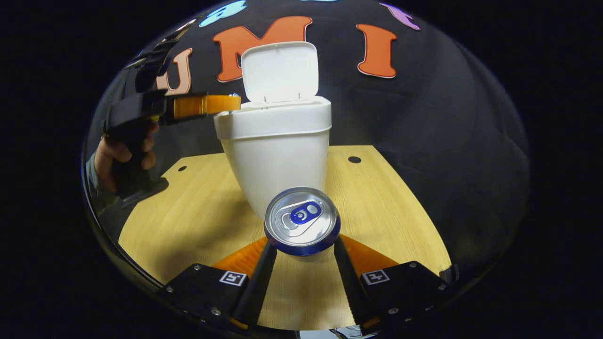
> Find the distance between the bin at (x=275, y=155) and the camera. [cm]
Its depth is about 22.7 cm.
> If I'm looking through this camera, how far away is pixel (x=224, y=253)? [cm]
23.5 cm from the camera.
> How much distance separates the camera from the pop can at (x=301, y=221)? [cm]
Roughly 9.8 cm from the viewpoint.
> Pixel (x=294, y=282) or the wooden table at (x=188, y=202): which one is nearer the camera?
The closer one is pixel (x=294, y=282).
> Answer this for the image: pixel (x=192, y=163) closer to the camera than pixel (x=302, y=154)? Write 1 for yes and 0 for no.
0
> Pixel (x=372, y=196) — depth? [cm]
About 38.2 cm from the camera.
> How far is pixel (x=307, y=270) from where the picture was taken? [cm]
Its depth is about 21.8 cm.
> For this image, determine the depth of pixel (x=308, y=190). [cm]
Close to 11.4 cm.
